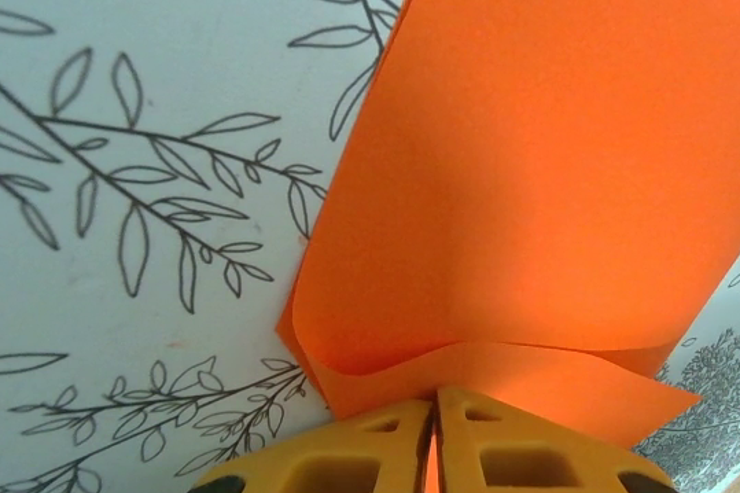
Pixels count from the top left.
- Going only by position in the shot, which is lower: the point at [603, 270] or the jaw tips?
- the jaw tips
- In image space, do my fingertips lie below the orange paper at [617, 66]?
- yes
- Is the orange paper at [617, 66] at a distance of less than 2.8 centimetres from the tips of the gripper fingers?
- no
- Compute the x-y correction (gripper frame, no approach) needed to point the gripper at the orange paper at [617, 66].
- right 2.6 centimetres / up 5.8 centimetres
